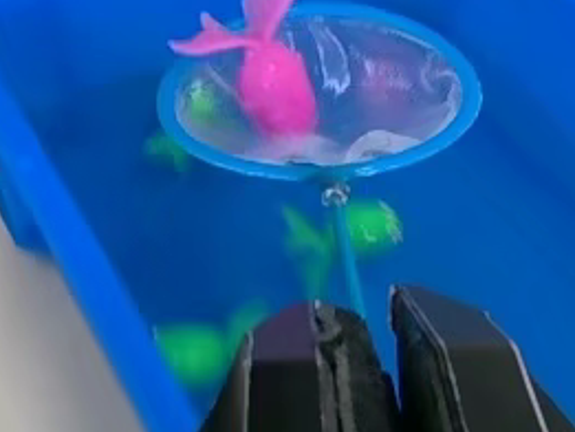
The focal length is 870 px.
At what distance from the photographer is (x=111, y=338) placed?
0.636 ft

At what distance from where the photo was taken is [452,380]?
6.8cm

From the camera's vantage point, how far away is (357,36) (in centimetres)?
22.5

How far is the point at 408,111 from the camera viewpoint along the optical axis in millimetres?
208

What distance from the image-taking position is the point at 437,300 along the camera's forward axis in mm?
81

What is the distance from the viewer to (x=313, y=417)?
66mm

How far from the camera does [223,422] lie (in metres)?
0.07
